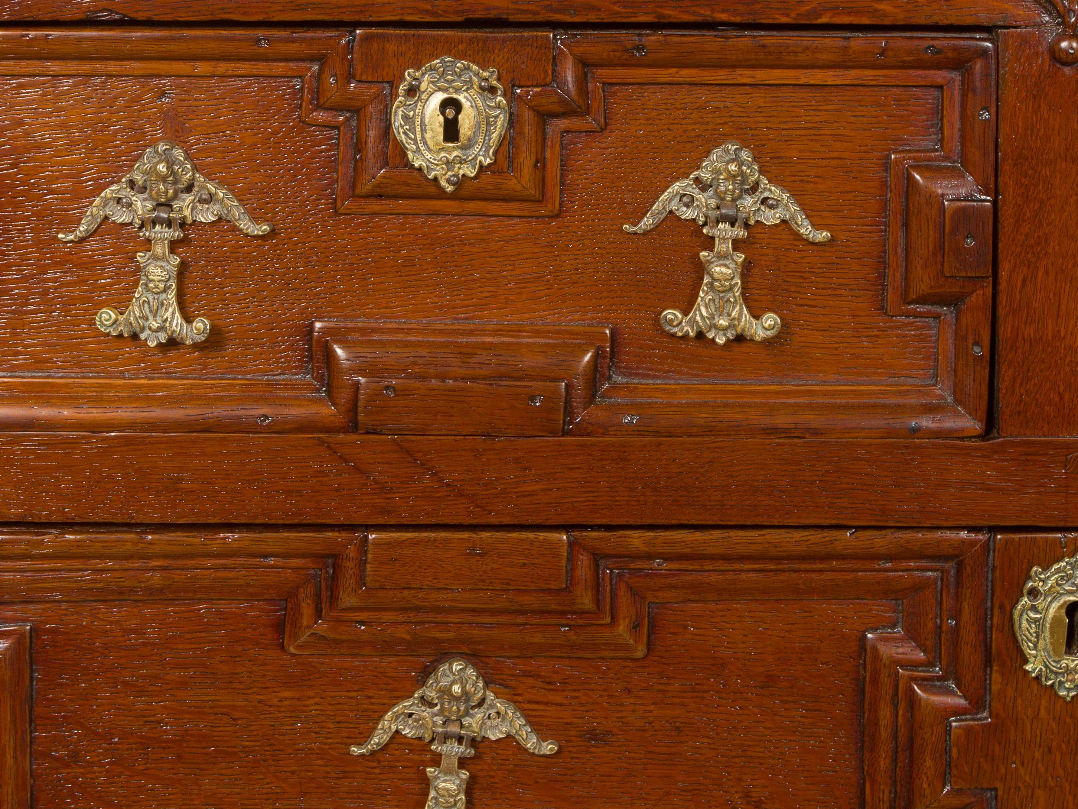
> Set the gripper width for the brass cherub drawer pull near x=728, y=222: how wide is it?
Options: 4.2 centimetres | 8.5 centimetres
8.5 centimetres
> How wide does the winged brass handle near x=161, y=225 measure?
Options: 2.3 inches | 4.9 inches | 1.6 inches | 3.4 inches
3.4 inches
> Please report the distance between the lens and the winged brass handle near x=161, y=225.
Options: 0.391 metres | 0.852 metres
0.852 metres
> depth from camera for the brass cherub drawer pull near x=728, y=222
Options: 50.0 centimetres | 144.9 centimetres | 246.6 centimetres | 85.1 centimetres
85.1 centimetres
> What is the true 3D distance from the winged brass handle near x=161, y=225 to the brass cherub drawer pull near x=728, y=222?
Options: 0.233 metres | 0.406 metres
0.233 metres
